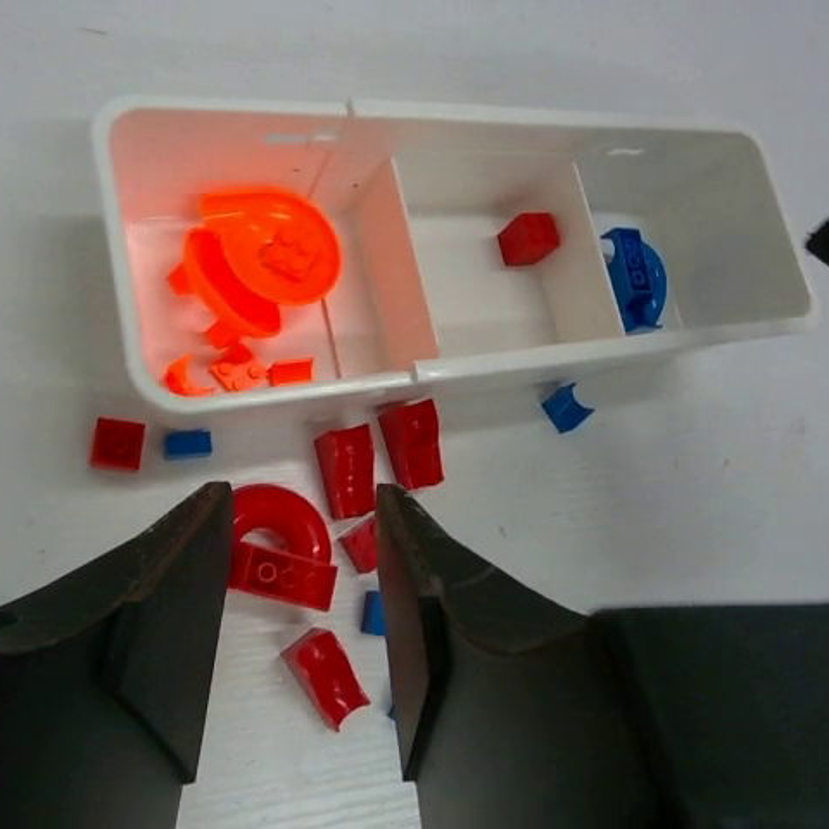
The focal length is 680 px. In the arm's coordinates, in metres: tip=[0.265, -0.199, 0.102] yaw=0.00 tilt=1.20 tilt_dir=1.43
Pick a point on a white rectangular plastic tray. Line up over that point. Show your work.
White rectangular plastic tray: at (417, 182)
Going straight down, the gripper lands at: (229, 545)
Offset right in the picture ≈ 0.065 m
Offset up in the picture ≈ 0.145 m
Picture right, in the arm's axes = (cos(yaw), sin(yaw)) = (cos(0.00), sin(0.00)) = (1.000, 0.000)
Picture up, in the arm's axes = (-sin(yaw), cos(yaw)) = (0.000, 1.000)
Move = offset right · picture right + offset up · picture up = 0.065 · (1.000, 0.000) + 0.145 · (0.000, 1.000) = (0.065, 0.145) m
New position = tip + move = (0.265, -0.199) + (0.065, 0.145) = (0.330, -0.054) m
Distance to move = √(0.065² + 0.145²) = 0.159 m
Lined up already (within 0.02 m)? 0.159 ≥ 0.02, so no
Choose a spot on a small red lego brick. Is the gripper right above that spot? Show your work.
Small red lego brick: at (318, 660)
Going straight down, the gripper lands at: (229, 545)
Offset right in the picture ≈ 0.030 m
Offset up in the picture ≈ -0.039 m
Picture right, in the arm's axes = (cos(yaw), sin(yaw)) = (cos(0.00), sin(0.00)) = (1.000, 0.000)
Picture up, in the arm's axes = (-sin(yaw), cos(yaw)) = (0.000, 1.000)
Move = offset right · picture right + offset up · picture up = 0.030 · (1.000, 0.000) + (-0.039) · (0.000, 1.000) = (0.030, -0.039) m
New position = tip + move = (0.265, -0.199) + (0.030, -0.039) = (0.295, -0.238) m
Distance to move = √(0.030² + (-0.039)²) = 0.049 m
Lined up (within 0.02 m)? 0.049 ≥ 0.02, so no
